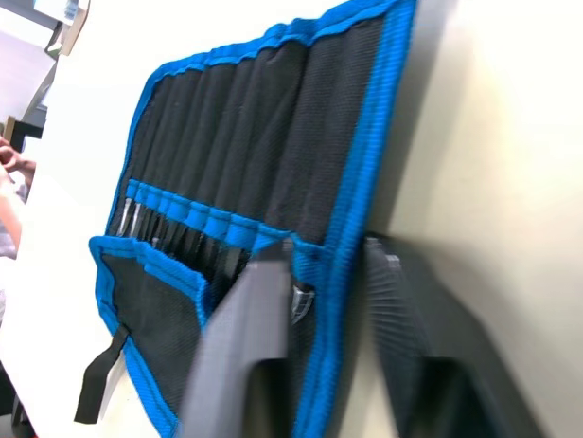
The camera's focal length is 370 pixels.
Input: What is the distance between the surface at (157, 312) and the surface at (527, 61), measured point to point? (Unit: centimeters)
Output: 16.3 centimeters
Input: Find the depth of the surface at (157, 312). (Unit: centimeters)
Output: 16.8 centimeters
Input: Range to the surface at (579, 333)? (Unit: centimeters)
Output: 6.9 centimeters
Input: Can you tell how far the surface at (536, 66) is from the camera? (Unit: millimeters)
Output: 79 millimeters
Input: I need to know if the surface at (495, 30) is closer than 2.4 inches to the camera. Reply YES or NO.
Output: NO
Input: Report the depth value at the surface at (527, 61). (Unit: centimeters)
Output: 8.1 centimeters
